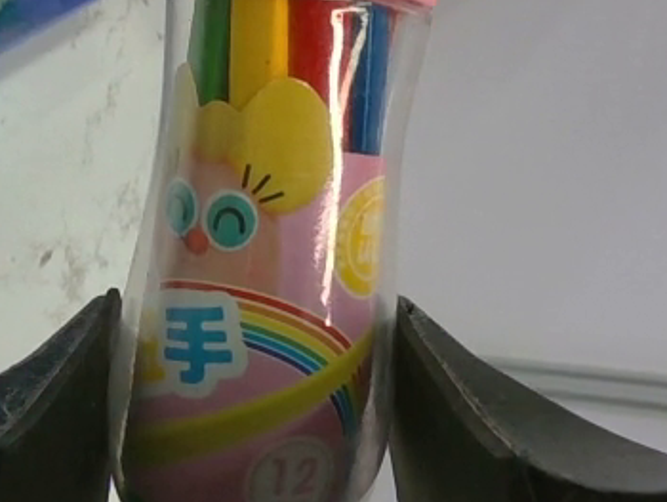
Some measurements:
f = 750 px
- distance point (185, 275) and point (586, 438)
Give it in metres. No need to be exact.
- 0.06 m.
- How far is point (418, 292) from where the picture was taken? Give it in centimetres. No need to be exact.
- 79 cm.
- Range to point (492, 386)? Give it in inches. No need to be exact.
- 4 in.
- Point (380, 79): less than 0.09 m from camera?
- No.
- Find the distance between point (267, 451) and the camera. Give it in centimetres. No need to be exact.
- 11 cm.
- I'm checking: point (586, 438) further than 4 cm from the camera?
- Yes.
